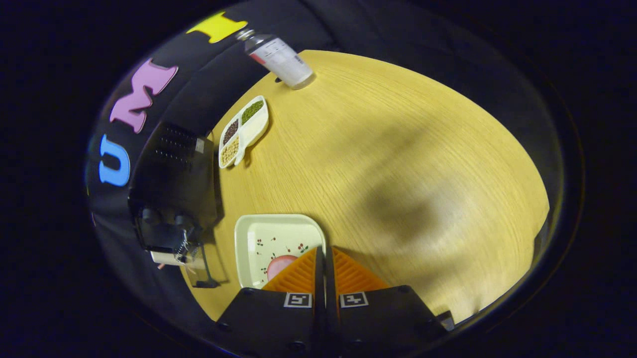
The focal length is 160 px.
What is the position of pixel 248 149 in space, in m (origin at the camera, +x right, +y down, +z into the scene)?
(-0.141, -0.079, 0.281)

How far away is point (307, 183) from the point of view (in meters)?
0.192

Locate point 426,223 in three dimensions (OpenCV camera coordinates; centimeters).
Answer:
(9.0, 3.8, 11.8)

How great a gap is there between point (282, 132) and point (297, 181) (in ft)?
0.341

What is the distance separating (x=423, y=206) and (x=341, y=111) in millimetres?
162

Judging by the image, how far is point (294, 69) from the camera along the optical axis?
215mm

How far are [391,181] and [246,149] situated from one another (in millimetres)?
266

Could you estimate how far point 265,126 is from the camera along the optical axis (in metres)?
0.253

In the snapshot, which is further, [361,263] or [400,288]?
[361,263]

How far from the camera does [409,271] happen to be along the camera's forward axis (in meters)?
0.113

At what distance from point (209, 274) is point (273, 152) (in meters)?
0.376

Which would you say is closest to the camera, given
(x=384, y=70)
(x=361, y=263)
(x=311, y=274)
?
(x=311, y=274)

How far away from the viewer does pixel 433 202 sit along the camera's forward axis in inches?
4.68

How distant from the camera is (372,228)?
143 millimetres

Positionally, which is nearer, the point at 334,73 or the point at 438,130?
the point at 438,130

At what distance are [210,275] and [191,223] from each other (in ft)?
0.639

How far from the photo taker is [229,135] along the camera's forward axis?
0.322 metres

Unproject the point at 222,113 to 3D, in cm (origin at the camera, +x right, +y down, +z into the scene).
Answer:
(-42.6, -34.9, 52.8)

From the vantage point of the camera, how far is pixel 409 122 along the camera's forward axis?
14.3cm

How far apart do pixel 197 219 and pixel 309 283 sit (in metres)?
0.252

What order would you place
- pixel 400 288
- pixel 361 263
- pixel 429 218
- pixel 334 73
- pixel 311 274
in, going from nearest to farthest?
pixel 400 288
pixel 311 274
pixel 429 218
pixel 361 263
pixel 334 73

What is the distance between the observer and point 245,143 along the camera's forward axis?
0.877ft

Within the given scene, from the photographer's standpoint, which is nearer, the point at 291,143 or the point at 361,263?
the point at 361,263
